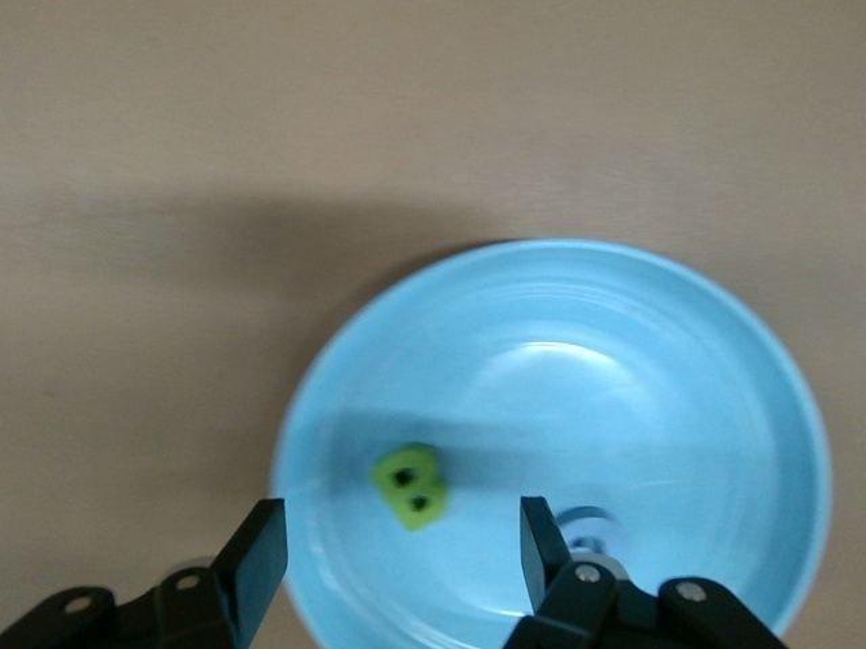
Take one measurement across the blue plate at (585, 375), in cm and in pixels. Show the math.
Actual span ≈ 19.0 cm
Opposite edges: (274, 457), (822, 427)
Span in the image = sqrt((822 - 274)^2 + (457 - 427)^2) = 549 px
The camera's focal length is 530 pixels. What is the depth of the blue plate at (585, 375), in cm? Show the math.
Distance = focal length * actual span / span in the image = 530 * 19.0 / 549 = 18.3 cm
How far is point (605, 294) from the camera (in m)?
0.187
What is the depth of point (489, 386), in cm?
19.9
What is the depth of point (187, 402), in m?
0.207
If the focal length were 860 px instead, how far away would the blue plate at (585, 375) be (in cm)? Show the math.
Distance = focal length * actual span / span in the image = 860 * 19.0 / 549 = 29.8 cm
